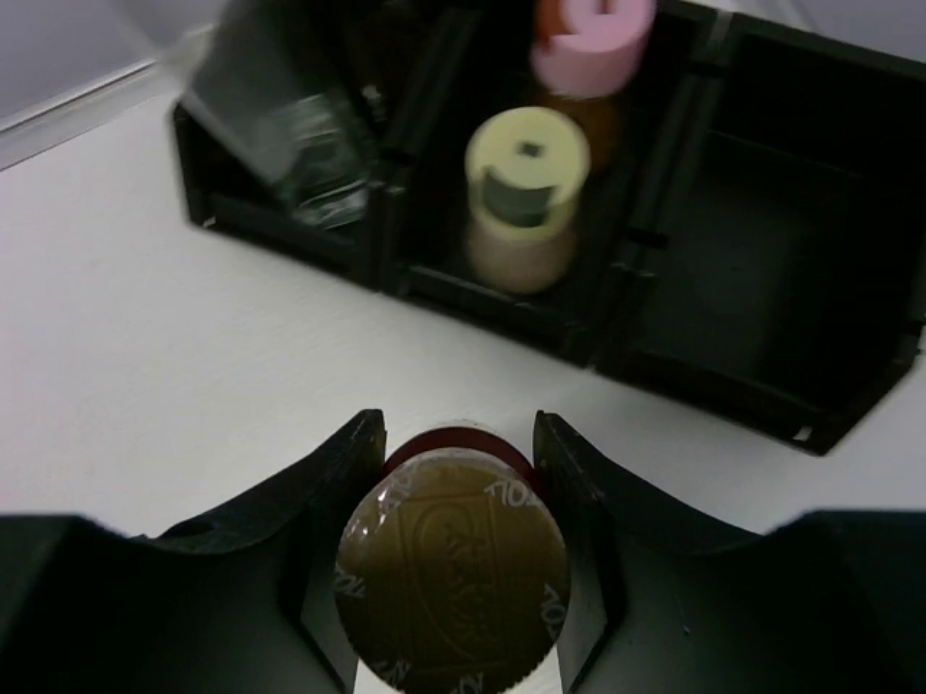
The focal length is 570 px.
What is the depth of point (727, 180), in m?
0.334
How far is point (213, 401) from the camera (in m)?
0.334
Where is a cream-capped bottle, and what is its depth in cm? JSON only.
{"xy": [525, 187], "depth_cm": 22.8}
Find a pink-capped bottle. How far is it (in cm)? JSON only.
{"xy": [589, 32], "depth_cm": 23.9}
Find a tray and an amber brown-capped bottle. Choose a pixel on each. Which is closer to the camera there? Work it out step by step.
Tray: pixel (724, 379), depth ≈ 27.0 cm
Amber brown-capped bottle: pixel (452, 573), depth ≈ 7.5 cm
Depths: 7.5 < 27.0
Answer: amber brown-capped bottle
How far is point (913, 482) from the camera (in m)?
0.296
